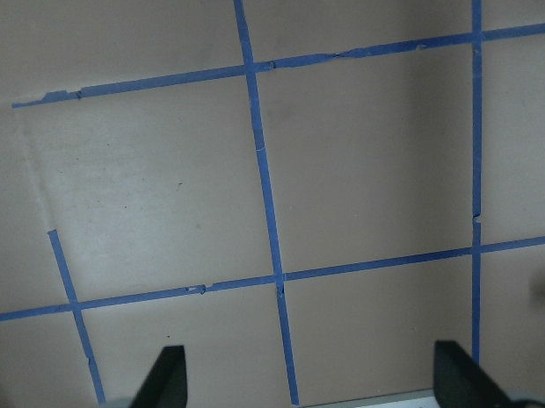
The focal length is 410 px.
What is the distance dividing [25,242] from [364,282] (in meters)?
0.400

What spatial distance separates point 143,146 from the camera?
44.4 cm

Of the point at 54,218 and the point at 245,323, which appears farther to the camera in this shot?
the point at 245,323

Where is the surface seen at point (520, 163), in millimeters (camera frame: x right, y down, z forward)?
(282, -46, 460)

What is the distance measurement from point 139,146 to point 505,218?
1.400 ft

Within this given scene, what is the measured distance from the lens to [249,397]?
53.9 cm

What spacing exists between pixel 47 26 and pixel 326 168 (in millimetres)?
320

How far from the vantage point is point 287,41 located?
1.371 ft

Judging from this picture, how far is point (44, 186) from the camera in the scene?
454 millimetres

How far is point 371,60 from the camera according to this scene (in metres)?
0.425

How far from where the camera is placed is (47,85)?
42.4cm

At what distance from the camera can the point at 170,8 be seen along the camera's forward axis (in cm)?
40.7

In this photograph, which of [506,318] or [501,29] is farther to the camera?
[506,318]

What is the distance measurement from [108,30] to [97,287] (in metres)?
0.288

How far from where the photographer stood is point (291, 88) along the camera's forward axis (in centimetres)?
43.1

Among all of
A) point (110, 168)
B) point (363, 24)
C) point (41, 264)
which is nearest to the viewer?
point (363, 24)

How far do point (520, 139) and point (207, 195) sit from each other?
0.356 metres

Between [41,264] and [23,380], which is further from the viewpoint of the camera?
[23,380]

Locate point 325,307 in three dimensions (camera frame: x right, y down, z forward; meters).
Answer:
(0.066, 0.128, 0.505)

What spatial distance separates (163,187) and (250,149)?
106 mm

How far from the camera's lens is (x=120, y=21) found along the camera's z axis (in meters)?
0.409

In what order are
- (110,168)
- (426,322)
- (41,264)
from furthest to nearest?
(426,322)
(41,264)
(110,168)

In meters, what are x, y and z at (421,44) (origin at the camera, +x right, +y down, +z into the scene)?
(0.154, -0.166, 0.422)
